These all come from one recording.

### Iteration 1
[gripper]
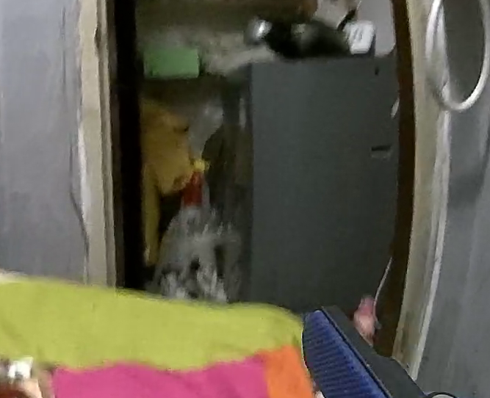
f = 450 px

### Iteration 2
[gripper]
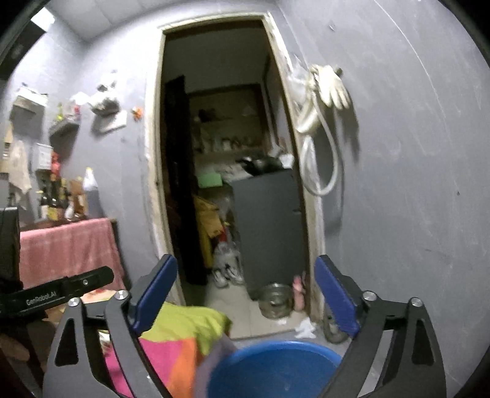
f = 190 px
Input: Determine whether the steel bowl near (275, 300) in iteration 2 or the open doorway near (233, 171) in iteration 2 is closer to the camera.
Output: The steel bowl sits closer.
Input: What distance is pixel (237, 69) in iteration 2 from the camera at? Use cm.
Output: Roughly 168 cm from the viewpoint.
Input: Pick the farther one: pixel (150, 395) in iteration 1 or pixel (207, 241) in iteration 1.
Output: Pixel (207, 241) in iteration 1, I'd say.
